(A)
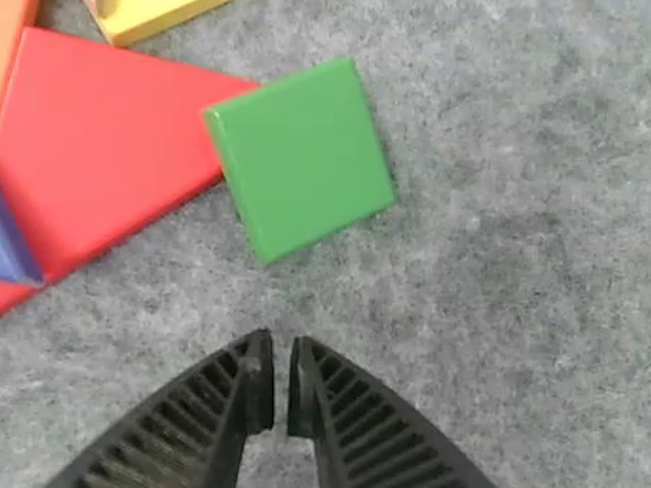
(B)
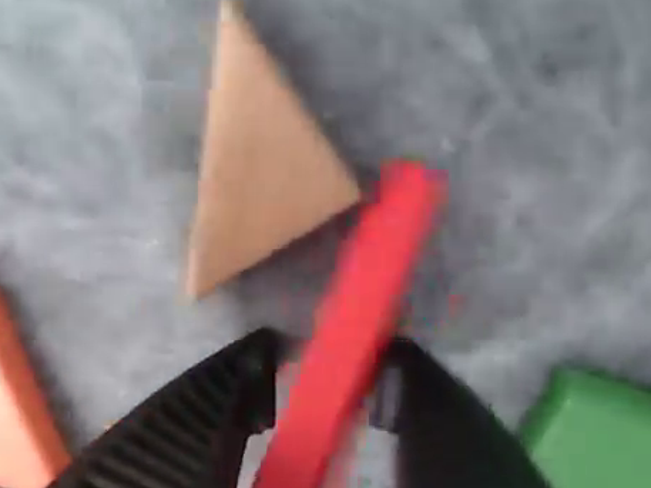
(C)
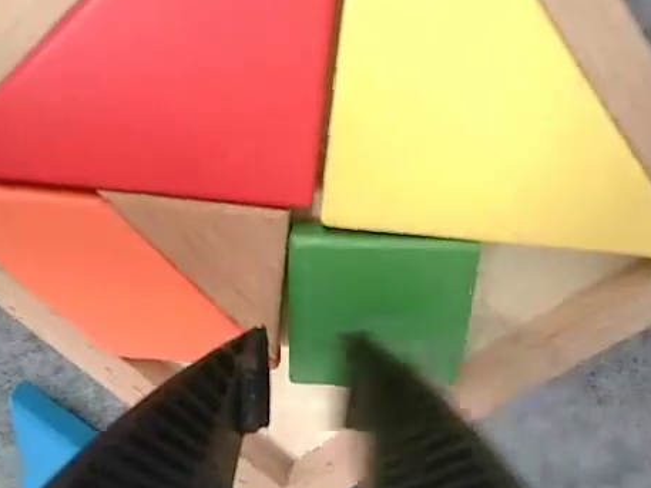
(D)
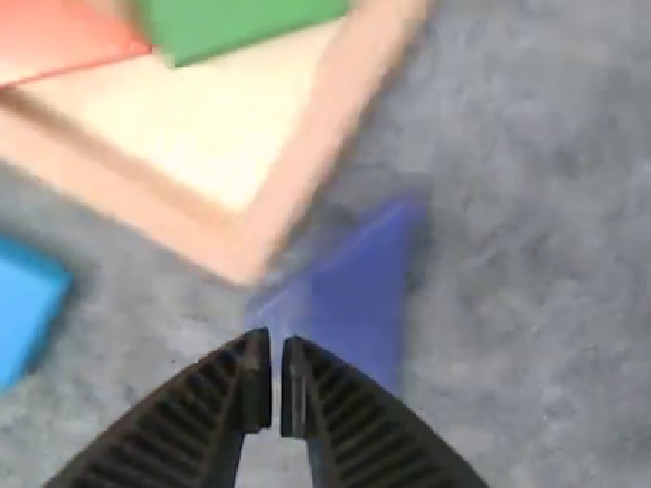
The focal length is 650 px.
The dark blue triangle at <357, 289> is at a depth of 142 millimeters.
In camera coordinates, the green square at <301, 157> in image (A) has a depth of 134 millimeters.
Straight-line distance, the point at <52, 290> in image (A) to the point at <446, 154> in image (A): 98 millimeters.
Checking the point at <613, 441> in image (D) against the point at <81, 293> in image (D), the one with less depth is the point at <81, 293> in image (D).
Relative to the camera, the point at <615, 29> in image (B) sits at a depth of 92 millimeters.
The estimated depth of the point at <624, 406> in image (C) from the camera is 157 millimeters.
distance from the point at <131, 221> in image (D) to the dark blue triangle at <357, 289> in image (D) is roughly 50 millimeters
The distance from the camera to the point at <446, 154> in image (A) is 163 millimeters.
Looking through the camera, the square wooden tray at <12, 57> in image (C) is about 104 millimeters away.
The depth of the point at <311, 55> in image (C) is 103 millimeters.
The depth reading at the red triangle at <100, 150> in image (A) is 135 millimeters.
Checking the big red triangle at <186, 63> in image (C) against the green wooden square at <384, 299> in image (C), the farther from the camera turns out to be the green wooden square.
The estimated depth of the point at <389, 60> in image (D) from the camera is 126 millimeters.
